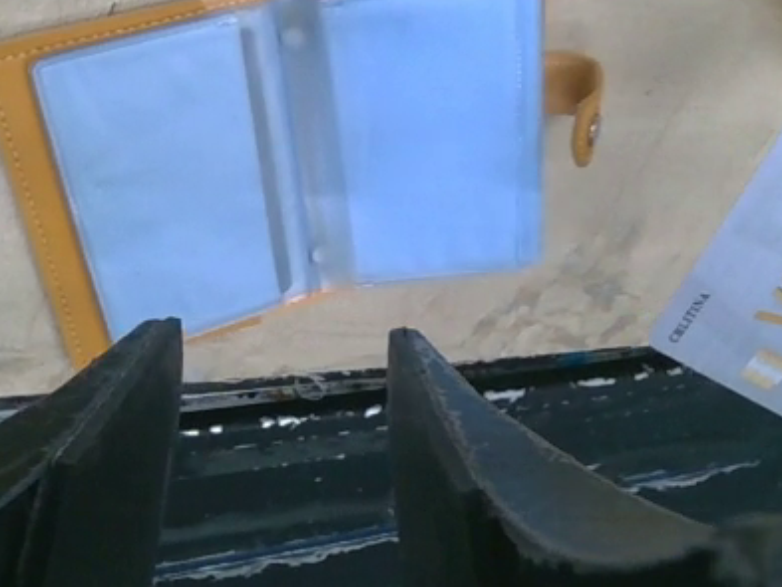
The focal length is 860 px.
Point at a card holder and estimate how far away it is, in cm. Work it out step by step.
Location: (269, 138)
Edges: (21, 205), (596, 80)
Apparent size = sqrt((596 - 21)^2 + (205 - 80)^2) = 588 px
True size: about 17.6 cm
Distance from the camera = focal length * true size / apparent size = 860 * 17.6 / 588 = 25.7 cm
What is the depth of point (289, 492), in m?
0.312
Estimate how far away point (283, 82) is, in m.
0.233
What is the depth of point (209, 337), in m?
0.272
